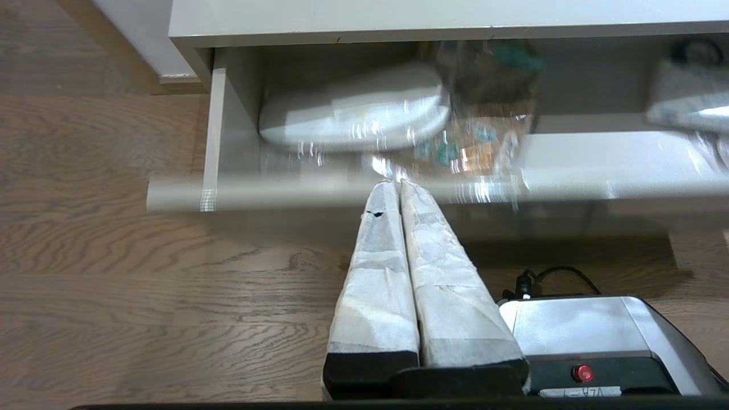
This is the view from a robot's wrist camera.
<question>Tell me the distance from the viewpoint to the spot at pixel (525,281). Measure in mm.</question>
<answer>Maybe 690 mm.</answer>
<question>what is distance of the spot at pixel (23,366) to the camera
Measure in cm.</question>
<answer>About 87.2 cm.</answer>
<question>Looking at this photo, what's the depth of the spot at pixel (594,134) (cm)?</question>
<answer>Close to 56.9 cm.</answer>
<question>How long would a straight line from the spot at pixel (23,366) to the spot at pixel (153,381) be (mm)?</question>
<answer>Roughly 325 mm in a straight line.</answer>
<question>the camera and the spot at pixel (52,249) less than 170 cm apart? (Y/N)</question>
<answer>Y</answer>
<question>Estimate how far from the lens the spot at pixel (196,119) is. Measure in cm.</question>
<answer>About 102.5 cm.</answer>
